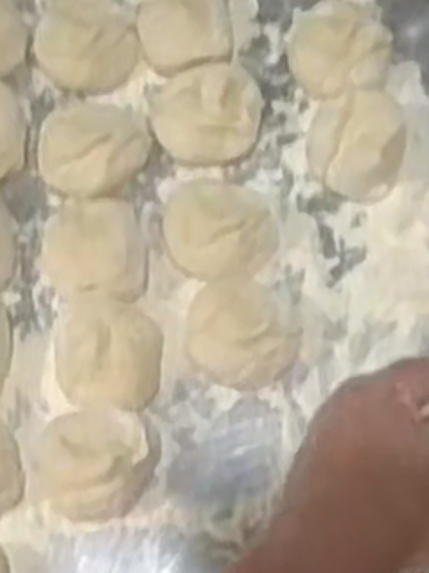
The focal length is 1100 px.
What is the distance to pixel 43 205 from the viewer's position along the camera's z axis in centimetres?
57.3

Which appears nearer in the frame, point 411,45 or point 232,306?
point 232,306

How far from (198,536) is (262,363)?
3.26 inches

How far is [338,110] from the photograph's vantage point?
0.538m

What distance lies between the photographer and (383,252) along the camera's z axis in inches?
21.47

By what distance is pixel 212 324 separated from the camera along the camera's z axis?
1.696 ft

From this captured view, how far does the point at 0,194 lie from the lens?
0.563m

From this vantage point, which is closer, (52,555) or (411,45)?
(52,555)

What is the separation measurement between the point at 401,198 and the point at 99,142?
0.504ft

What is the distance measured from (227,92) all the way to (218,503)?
0.198 meters

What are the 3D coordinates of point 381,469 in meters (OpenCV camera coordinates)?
(0.063, 0.068, 0.421)

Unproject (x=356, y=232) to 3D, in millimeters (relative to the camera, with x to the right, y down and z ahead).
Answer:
(71, -27, 552)

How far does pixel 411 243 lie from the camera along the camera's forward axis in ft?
1.782

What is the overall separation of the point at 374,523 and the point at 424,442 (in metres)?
0.038

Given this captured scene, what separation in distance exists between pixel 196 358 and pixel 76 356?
2.20 inches

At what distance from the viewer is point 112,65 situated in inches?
22.58

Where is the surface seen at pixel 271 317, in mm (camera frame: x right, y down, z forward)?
(27, 14, 512)

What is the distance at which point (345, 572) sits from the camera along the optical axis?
411 millimetres

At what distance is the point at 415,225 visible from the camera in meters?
0.545

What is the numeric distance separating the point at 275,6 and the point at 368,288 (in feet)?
0.544
